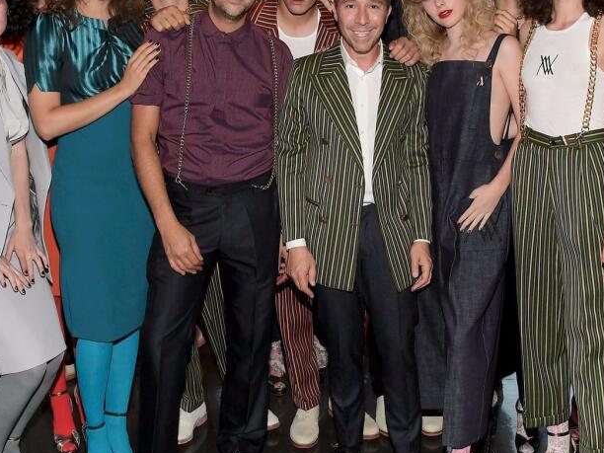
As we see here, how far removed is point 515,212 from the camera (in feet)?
9.98

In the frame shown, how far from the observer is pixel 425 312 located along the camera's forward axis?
335cm

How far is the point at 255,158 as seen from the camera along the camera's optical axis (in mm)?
3074

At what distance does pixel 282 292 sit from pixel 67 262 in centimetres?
87

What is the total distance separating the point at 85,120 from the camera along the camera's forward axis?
3131 millimetres

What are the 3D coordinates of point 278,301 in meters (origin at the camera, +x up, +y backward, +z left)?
(-0.29, -3.76, 0.09)

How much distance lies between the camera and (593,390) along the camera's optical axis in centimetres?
292

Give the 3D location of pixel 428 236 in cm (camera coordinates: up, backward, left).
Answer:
(-3, -314, -41)

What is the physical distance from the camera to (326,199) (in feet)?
9.96

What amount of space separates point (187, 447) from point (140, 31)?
160cm

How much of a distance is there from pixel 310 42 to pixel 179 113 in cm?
72

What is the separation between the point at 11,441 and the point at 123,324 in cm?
54

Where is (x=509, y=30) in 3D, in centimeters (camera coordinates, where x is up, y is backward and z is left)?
(65, -318, -69)

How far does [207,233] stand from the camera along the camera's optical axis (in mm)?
3039

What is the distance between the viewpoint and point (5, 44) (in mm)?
3541

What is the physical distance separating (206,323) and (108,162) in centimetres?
80

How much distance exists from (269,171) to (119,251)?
0.58 meters

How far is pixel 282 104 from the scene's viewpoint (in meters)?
3.10
